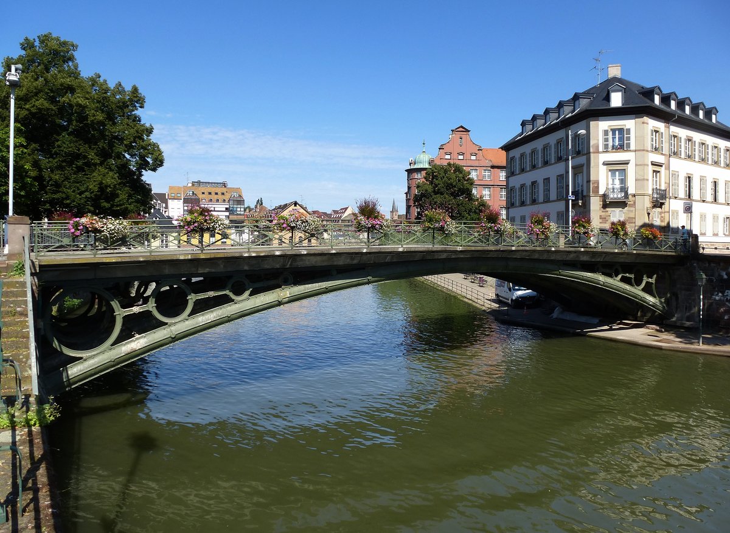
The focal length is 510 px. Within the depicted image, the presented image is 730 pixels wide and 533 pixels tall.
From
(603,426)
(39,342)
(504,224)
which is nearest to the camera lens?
(39,342)

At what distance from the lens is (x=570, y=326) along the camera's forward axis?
31.7 metres

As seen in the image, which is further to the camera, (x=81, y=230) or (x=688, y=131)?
(x=688, y=131)

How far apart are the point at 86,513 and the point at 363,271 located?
36.3ft

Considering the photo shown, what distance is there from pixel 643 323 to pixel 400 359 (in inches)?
653

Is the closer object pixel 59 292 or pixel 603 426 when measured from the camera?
pixel 59 292

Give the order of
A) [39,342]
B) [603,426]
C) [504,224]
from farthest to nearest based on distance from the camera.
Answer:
[504,224] → [603,426] → [39,342]

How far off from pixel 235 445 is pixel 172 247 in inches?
231

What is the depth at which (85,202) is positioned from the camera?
1077 inches

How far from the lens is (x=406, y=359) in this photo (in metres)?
24.4

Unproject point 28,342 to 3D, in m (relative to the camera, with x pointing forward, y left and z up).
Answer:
(10.87, 7.13, -1.60)

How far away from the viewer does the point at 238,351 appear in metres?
25.3

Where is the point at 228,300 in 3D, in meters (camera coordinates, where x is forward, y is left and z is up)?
(16.45, 4.38, -1.10)

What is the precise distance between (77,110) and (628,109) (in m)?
37.4

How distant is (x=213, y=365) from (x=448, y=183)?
148ft

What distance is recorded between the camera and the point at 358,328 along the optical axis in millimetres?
32750

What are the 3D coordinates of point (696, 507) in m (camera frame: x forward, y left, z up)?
(11.45, -7.41, -5.38)

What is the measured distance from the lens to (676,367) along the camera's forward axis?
22703 mm

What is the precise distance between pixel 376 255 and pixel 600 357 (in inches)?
538

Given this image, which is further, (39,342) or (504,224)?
(504,224)

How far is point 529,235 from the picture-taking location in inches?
936

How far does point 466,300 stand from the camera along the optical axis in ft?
147

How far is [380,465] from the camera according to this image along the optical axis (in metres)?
13.4
